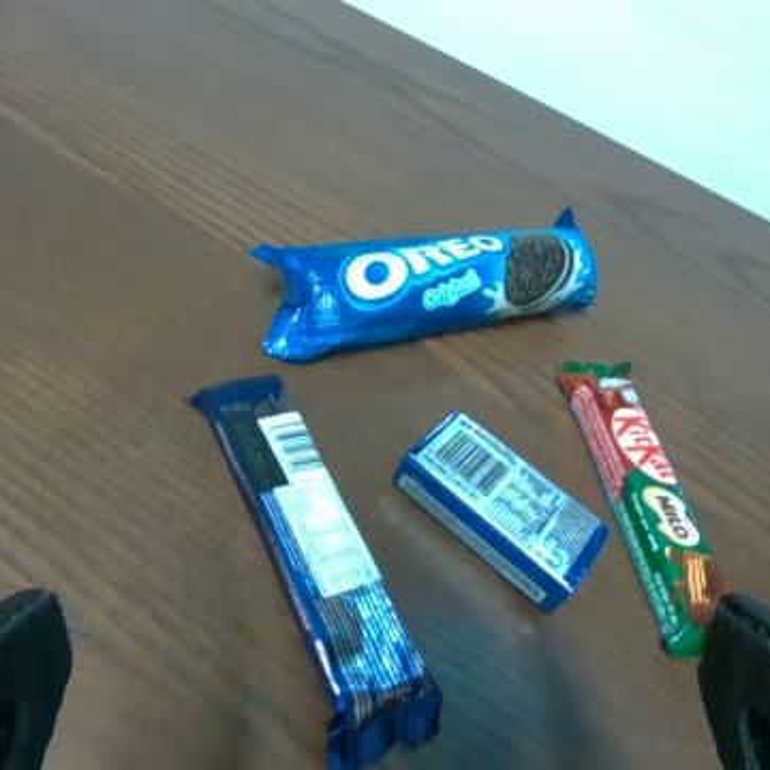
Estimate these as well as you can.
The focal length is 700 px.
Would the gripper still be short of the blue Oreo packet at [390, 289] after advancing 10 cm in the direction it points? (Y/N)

Y

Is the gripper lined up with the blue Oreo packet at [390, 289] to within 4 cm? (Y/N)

Y

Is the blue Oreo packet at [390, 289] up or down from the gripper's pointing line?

down

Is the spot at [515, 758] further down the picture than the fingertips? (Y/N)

Y

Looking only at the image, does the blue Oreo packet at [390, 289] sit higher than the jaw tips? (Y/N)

Y

